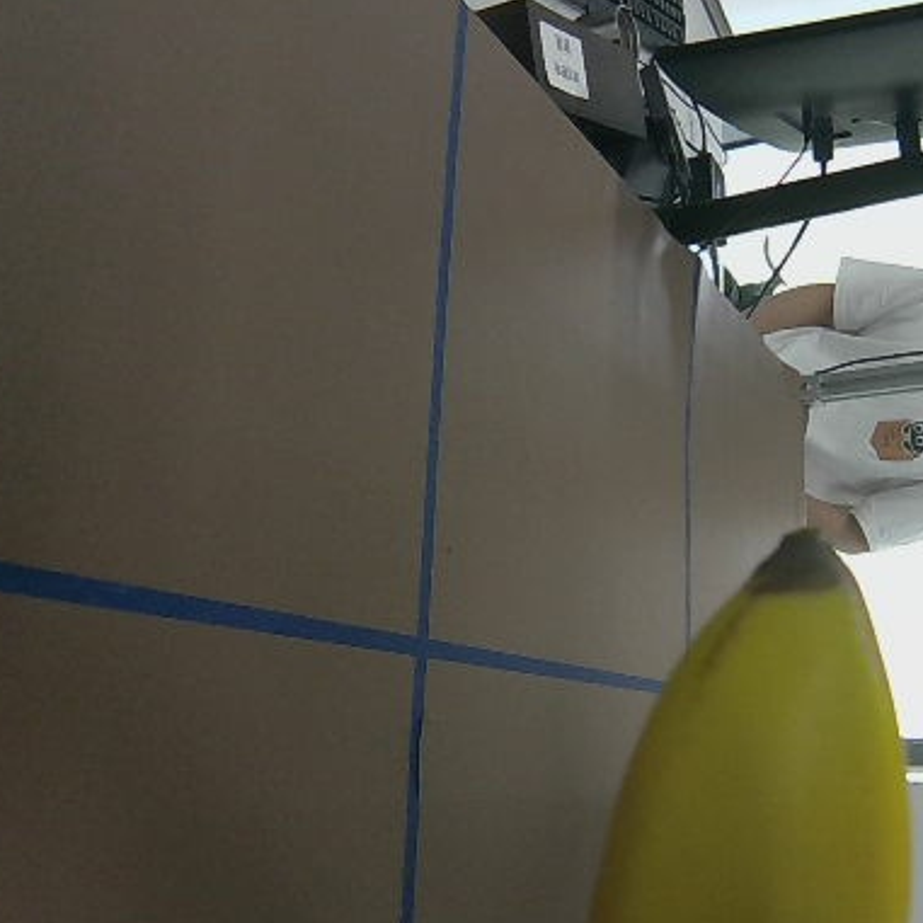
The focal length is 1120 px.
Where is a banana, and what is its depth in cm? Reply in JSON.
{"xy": [754, 890], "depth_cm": 12.4}
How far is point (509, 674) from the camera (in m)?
0.684
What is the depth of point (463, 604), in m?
0.642
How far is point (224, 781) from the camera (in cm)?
46.4
